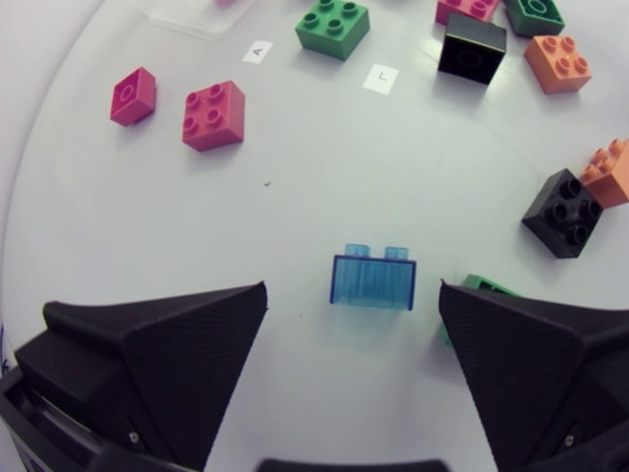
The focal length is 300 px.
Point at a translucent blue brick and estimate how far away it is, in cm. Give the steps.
Position in the image: (374, 278)
Edge pixels: (331, 273), (415, 280)
Size in the image = sqrt((415 - 331)**2 + (280 - 273)**2) = 84 px
True size ~ 3.1 cm
Distance from the camera = focal length * true size / size in the image = 300 * 3.1 / 84 = 11.1 cm
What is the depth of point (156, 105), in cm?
17.3
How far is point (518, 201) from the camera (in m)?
0.135
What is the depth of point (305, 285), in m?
0.142
